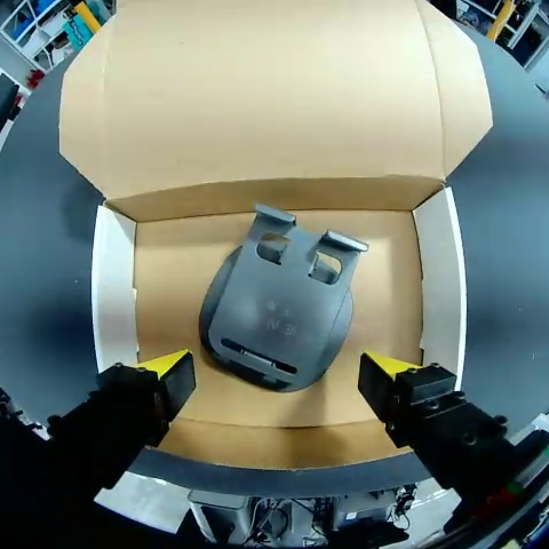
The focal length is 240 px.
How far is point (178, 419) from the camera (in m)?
0.130
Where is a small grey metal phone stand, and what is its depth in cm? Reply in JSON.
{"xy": [277, 308], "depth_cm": 11.5}
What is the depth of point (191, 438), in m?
0.111
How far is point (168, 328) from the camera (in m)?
0.136
